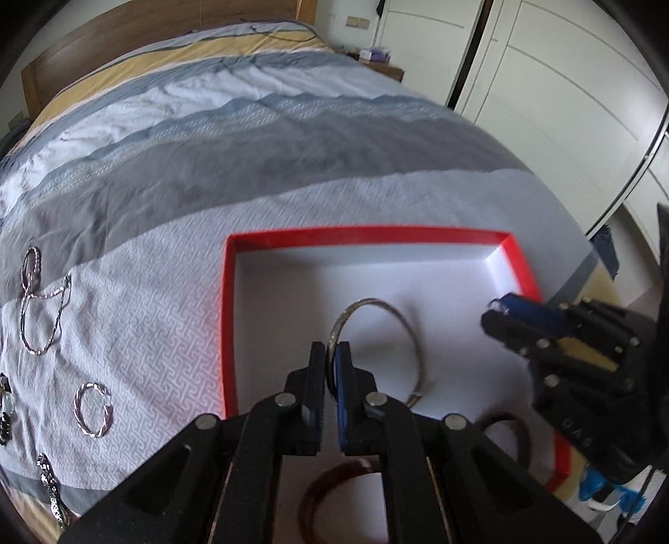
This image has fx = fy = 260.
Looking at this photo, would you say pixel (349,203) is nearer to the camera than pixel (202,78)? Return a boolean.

True

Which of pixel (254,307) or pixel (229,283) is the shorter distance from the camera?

Pixel (229,283).

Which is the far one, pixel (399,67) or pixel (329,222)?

Pixel (399,67).

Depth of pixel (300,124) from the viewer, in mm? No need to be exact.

269 millimetres.

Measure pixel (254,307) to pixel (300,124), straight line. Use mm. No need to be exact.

241 millimetres.

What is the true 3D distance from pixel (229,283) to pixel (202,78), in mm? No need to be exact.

619 millimetres.

